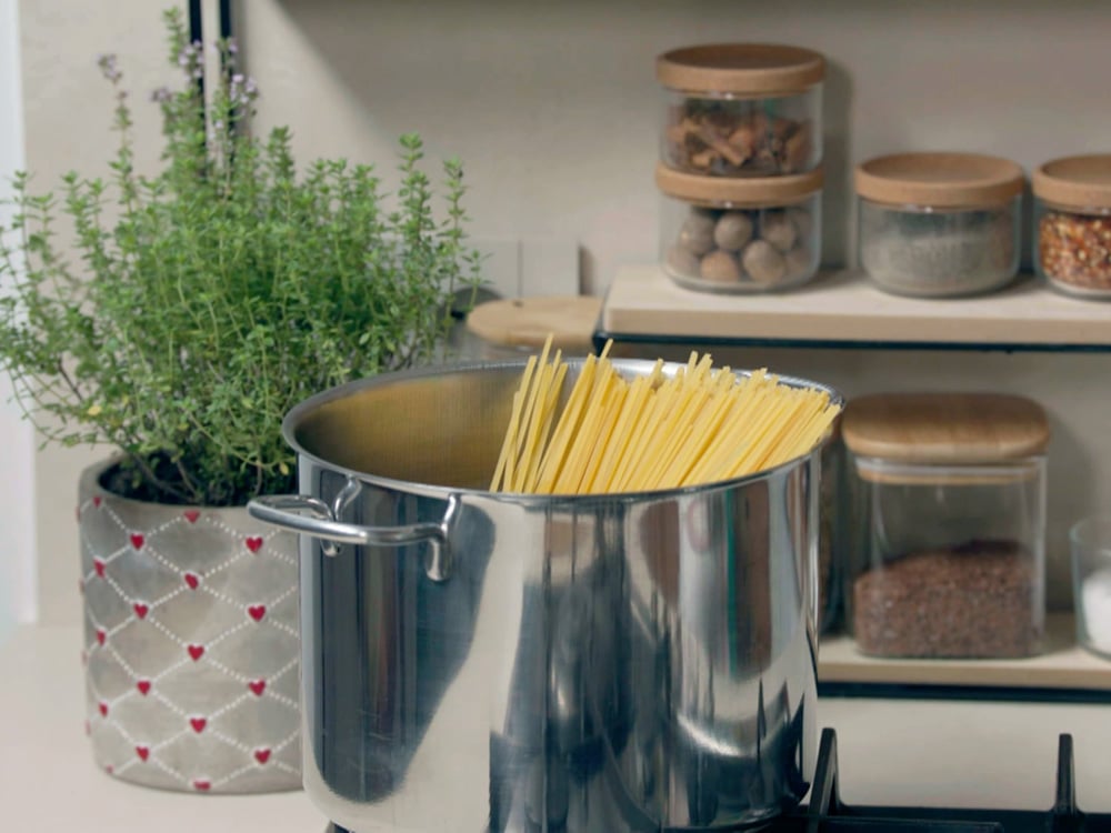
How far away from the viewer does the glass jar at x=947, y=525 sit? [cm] about 137.1 centimetres
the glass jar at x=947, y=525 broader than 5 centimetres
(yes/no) yes
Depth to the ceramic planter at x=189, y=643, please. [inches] about 47.6 inches
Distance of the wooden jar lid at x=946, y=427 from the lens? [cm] about 136.7 centimetres
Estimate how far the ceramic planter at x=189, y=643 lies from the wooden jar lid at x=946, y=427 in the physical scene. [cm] about 43.5 centimetres
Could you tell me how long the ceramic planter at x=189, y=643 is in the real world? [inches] about 6.7 inches
